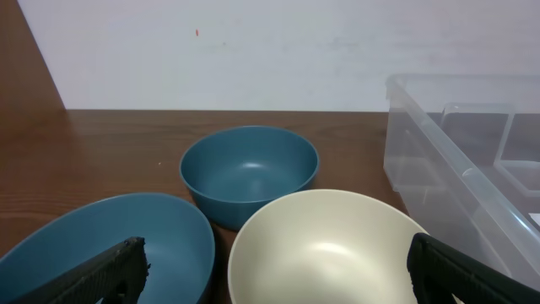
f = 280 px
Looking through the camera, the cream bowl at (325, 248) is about 0.283 metres away.
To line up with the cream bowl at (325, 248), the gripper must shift right.
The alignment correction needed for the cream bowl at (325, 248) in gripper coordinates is 0.056 metres to the right and 0.142 metres down.
